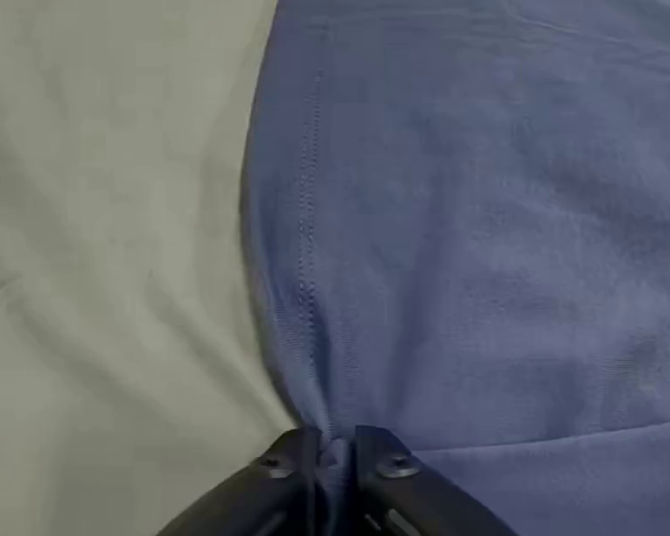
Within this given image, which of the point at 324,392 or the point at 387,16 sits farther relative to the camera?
the point at 387,16

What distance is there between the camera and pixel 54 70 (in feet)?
0.537

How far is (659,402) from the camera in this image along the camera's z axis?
148 mm

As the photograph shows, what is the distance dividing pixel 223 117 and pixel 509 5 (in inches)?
4.93

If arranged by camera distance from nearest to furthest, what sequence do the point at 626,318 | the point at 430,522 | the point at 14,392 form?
the point at 430,522, the point at 14,392, the point at 626,318

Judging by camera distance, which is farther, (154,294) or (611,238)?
(611,238)

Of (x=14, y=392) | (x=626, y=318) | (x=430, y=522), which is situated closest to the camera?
(x=430, y=522)

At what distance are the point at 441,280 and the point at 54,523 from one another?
0.464 ft

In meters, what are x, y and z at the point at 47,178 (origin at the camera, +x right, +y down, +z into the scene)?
(-0.096, -0.028, 0.145)

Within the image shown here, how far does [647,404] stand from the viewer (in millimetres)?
148

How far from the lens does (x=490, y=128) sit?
6.92 inches

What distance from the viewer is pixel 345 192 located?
16.8 cm

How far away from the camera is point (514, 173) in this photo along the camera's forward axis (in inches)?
6.72

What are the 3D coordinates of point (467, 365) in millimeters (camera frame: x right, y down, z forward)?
(41, 31, 150)

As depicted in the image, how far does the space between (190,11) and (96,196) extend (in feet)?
0.289

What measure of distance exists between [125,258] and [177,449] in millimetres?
58

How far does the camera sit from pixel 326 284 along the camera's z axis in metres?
0.157

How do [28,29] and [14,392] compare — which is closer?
[14,392]

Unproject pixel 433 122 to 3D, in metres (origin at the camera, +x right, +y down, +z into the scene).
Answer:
(0.037, -0.054, 0.177)

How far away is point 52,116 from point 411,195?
133 millimetres

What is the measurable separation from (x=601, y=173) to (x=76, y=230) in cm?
18.5

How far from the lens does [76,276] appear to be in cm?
13.7

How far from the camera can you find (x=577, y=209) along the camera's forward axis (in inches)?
6.59
